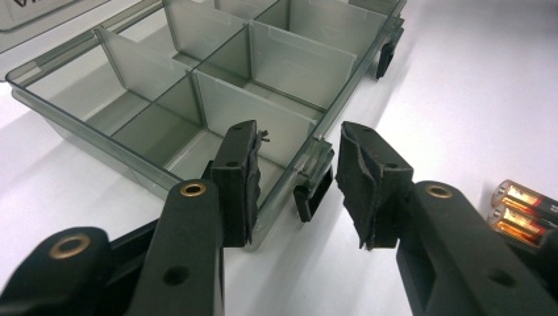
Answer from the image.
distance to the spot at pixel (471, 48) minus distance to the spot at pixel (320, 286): 0.11 metres
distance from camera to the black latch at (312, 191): 0.11 metres
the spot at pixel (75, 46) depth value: 0.14 metres
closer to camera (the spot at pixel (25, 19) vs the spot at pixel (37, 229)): the spot at pixel (37, 229)
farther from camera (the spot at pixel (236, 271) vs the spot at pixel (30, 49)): the spot at pixel (30, 49)
